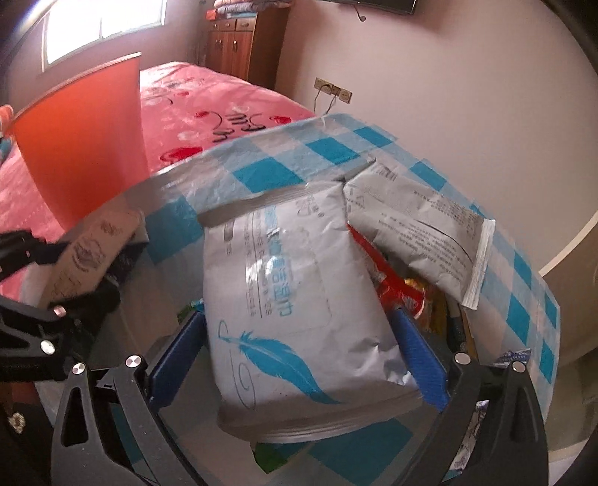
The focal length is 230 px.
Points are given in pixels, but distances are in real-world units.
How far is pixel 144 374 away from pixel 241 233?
3.44 inches

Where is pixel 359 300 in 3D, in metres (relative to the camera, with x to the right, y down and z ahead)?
(0.023, 0.021, 0.089)

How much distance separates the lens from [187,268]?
0.159 meters

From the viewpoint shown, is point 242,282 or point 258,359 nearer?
point 258,359

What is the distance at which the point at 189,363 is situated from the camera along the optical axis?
8.6 centimetres

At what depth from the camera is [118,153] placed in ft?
0.652

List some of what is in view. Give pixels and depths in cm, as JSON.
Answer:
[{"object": "silver wet-wipe pack", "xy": [295, 310], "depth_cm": 9.2}, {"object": "red wrapper", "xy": [392, 283], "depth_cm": 12.1}]

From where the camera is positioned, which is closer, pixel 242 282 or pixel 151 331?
pixel 242 282

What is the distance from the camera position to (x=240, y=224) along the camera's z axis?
0.130 m

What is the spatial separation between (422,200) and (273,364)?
15.3cm

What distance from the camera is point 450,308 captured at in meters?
0.156

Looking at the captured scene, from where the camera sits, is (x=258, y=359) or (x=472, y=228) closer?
(x=258, y=359)

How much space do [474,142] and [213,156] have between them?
1.302 meters

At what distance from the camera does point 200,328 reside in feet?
0.327

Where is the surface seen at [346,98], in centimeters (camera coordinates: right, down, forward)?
(31.3, -103.7, 134.1)

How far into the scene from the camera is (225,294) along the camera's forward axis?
10.5 cm

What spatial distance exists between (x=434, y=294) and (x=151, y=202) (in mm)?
251

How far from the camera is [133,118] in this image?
205mm
